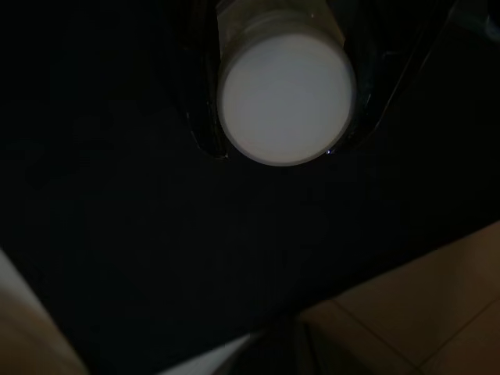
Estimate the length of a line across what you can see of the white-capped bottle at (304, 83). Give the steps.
True size ≈ 3.3 cm
Endpoints: (218, 83), (355, 83)
Size in the image = 355 - 218 = 137 px
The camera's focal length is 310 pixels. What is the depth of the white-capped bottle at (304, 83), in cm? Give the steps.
Distance from the camera = focal length × true size / size in the image = 310 × 3.3 / 137 = 7.5 cm
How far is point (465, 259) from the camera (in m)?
0.794
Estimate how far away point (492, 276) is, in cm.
80.8
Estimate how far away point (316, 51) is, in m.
0.070
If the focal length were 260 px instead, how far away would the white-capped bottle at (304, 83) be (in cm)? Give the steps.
Distance from the camera = focal length × true size / size in the image = 260 × 3.3 / 137 = 6.3 cm
